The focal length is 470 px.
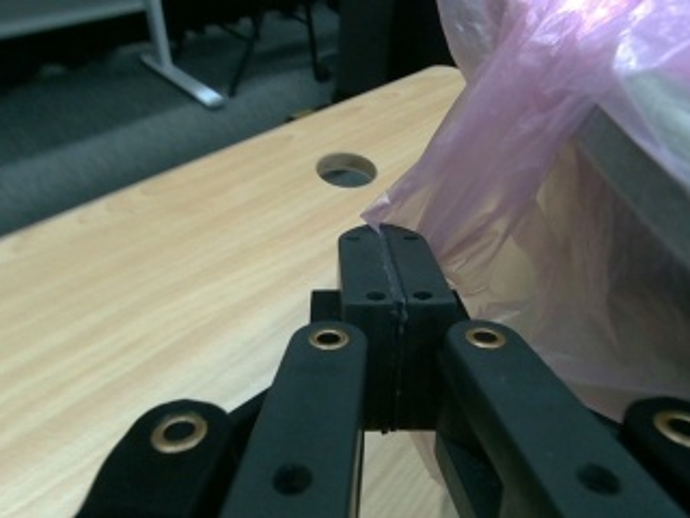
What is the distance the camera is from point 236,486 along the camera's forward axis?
48 mm

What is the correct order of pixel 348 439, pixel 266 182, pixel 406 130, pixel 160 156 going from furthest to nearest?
pixel 160 156 → pixel 406 130 → pixel 266 182 → pixel 348 439

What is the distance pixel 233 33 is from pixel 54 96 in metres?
0.84

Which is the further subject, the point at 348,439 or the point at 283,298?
the point at 283,298

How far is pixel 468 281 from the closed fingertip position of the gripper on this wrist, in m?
0.03

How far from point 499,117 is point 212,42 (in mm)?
2318

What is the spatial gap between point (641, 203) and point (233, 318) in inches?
8.85

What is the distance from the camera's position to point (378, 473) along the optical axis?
0.21 m

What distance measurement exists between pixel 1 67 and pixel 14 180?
0.61 m

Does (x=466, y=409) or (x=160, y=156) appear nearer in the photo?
(x=466, y=409)

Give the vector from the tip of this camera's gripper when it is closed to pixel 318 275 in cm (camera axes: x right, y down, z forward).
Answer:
(-2.6, 0.3, 18.5)

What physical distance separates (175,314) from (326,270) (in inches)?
3.75

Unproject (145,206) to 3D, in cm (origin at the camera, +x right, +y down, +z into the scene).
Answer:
(-14.3, -3.8, 33.3)

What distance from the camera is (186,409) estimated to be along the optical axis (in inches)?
2.43

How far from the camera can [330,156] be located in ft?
1.31

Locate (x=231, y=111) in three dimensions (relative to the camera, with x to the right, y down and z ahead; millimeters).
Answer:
(-416, -543, 1713)

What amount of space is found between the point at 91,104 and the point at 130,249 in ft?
5.41

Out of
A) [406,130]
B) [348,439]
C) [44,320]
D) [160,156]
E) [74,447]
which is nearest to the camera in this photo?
[348,439]

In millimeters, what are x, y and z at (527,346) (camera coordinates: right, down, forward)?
(28, 13, 72)

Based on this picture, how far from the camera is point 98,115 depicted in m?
1.62

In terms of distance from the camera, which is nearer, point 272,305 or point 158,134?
point 272,305

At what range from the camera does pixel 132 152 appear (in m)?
1.48

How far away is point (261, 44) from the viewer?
214.9 cm

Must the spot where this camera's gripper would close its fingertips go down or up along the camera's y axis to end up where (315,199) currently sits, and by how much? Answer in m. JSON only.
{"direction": "up", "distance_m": 0.052}

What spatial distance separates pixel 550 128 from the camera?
0.10m

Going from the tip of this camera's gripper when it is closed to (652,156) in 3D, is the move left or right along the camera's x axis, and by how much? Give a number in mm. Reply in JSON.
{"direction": "right", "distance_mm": 44}

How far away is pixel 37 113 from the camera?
5.203 feet
